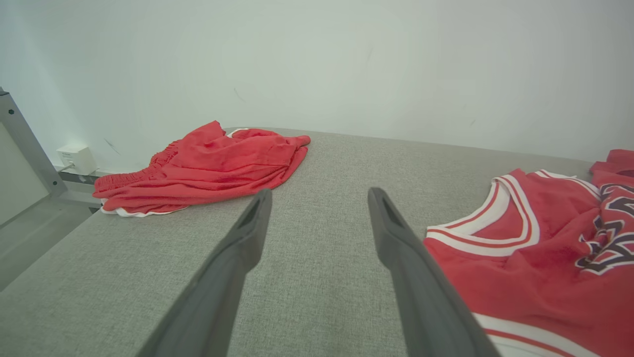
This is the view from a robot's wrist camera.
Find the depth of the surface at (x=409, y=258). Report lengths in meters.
0.07 meters.
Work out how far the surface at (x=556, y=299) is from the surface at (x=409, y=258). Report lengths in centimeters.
18 centimeters.
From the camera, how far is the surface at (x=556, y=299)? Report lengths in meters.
0.17 meters.
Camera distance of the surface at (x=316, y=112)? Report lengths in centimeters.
60 centimeters.
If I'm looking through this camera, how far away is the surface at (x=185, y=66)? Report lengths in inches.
23 inches.
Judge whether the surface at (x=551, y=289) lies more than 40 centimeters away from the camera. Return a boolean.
False
